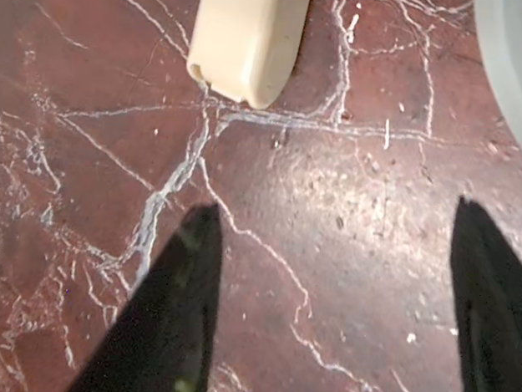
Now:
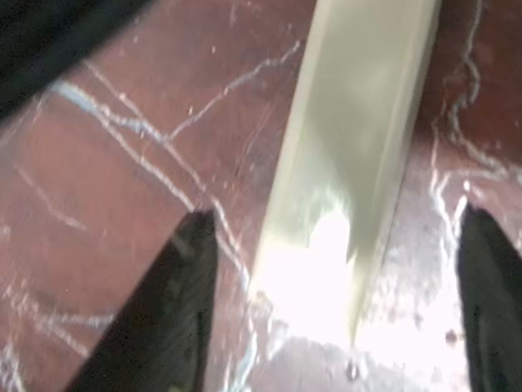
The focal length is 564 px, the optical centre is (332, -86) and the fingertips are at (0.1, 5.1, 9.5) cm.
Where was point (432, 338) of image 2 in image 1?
[332, 116]
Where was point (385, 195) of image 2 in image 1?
[282, 27]
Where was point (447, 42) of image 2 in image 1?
out of view
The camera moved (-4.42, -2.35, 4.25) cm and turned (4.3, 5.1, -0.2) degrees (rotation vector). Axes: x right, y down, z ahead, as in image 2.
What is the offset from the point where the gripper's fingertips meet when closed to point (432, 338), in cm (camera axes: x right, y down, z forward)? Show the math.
Match in image 1: (332, 116)
Lens distortion: small
Corrected for the turn = (332, 116) rotated by (-4.3, -5.1, 0.2) degrees = (280, 166)
Disparity in y = 166 − 338 = -172 px
Pixels from centre = 166 − (-86) = 252 px
Depth = (focal length × move down − pixels from centre × move ahead) / disparity = (564 × (-2.35) − 252 × 4.25) / (-172) = (-1325.4 − 1071) / (-172) = -2396.4 / (-172) = 13.9 cm
Right of the camera ≈ 2.5 cm
Down from the camera ≈ 9.8 cm
From the fingertips = (right, down, depth) − fingertips = (2.5, 9.8, 13.9) − (0.1, 5.1, 9.5) = (2.4, 4.7, 4.4) cm
Between the fingers? no
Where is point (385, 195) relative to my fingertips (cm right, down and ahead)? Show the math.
Match in image 1: (282, 27)
Lens distortion: small
Corrected for the turn = (282, 27) rotated by (-4.3, -5.1, 0.2) degrees = (229, 73)
Disparity in x = 229 − 385 = -156 px
Pixels from centre = 229 − 332 = -103 px
Depth = (focal length × move right − pixels from centre × move ahead) / disparity = (564 × (-4.42) − (-103) × 4.25) / (-156) = (-2492.88 − (-437.75)) / (-156) = -2055.13 / (-156) = 13.2 cm
Right of the camera ≈ 1.2 cm
Down from the camera ≈ 6.1 cm
From the fingertips = (right, down, depth) − fingertips = (1.2, 6.1, 13.2) − (0.1, 5.1, 9.5) = (1.1, 1.0, 3.7) cm
Between the fingers? no
